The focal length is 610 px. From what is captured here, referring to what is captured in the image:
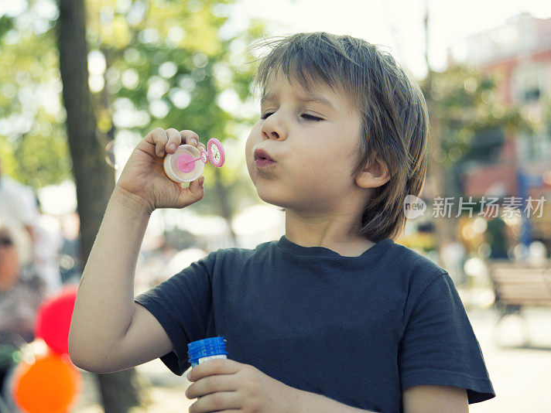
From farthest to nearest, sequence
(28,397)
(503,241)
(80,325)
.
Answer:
(503,241)
(28,397)
(80,325)

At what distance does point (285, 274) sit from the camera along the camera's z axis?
4.53ft

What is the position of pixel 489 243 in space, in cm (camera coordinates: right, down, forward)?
(621, 107, 1787)

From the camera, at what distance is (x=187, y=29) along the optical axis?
11.7 m

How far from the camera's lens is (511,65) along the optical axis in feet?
94.4

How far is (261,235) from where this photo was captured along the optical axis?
26869 mm

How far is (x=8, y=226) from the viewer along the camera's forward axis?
4.50 m

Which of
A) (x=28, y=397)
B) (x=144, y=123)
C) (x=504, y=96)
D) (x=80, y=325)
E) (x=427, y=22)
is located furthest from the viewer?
(x=504, y=96)

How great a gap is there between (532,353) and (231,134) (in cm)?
830

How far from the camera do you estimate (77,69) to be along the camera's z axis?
4313 mm

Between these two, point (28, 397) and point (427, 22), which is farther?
point (427, 22)

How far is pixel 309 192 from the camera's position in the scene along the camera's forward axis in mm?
1332

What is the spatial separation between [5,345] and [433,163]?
6527 mm

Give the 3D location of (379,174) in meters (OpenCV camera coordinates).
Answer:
(0.25, -0.08, 1.45)

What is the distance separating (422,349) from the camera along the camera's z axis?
1.23m

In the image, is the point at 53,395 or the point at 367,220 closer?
the point at 367,220

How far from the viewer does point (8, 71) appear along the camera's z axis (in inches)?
543

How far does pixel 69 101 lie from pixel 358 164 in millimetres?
3468

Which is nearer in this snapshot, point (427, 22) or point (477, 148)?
point (427, 22)

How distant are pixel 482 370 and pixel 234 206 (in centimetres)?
4684

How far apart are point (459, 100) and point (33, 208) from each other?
13.5m

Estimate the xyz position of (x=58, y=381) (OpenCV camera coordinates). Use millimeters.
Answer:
(-1276, 1030, 3575)

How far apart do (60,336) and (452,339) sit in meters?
2.87
